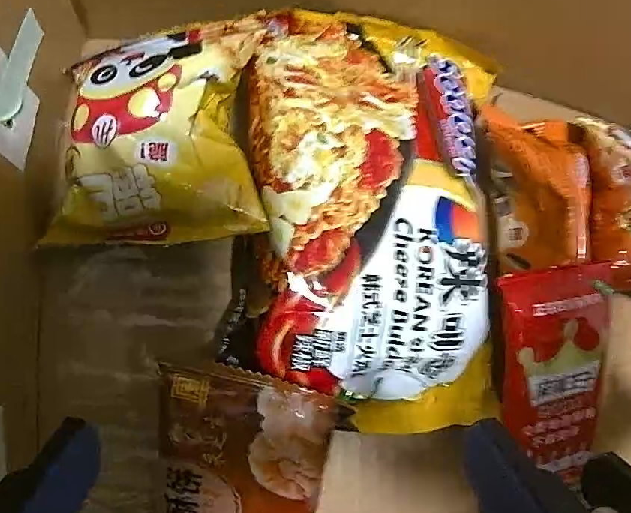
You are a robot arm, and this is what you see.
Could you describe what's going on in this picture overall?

Several colourful packaged snacks and foods are lying inside what looks like a cardboard box. A large packet with noodles pictured on it sits in the middle, with smaller yellow, orange, red and brown packets around it. Dark gripper tips show at the bottom corners.

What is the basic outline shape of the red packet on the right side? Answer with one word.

Rectangular

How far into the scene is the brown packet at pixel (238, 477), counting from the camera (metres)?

0.143 m.

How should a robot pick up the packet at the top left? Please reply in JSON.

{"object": "yellow snack packet", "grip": "gentle", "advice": "Pinch it lightly and avoid squeezing hard, since the contents may crush or the packet may burst."}

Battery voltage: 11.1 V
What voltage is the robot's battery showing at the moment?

11.1 V

